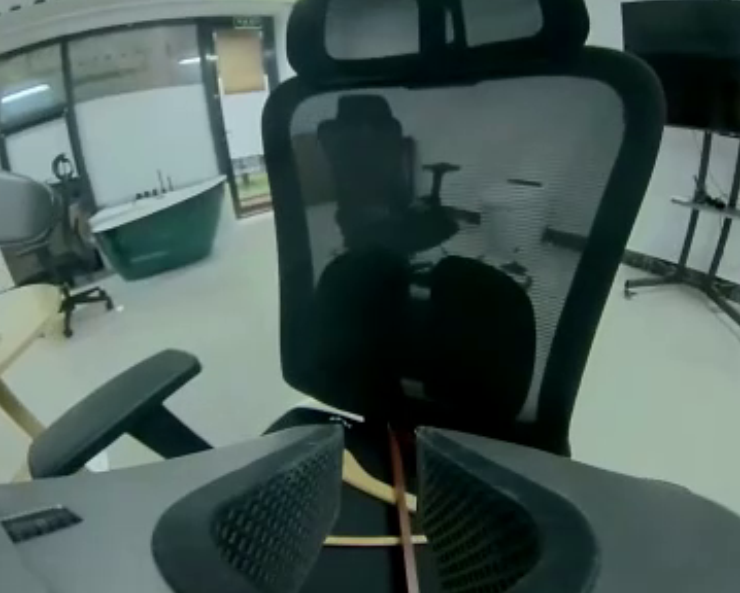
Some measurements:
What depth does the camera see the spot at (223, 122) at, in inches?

Estimated at 195.8 inches.

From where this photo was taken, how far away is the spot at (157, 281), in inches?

Looks like 133.7 inches.

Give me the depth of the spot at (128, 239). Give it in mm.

About 3069 millimeters from the camera.

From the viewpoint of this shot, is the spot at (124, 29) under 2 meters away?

no

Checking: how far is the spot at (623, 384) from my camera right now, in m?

I'd say 1.539 meters.

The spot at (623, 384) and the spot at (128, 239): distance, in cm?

approx 465.3 centimeters

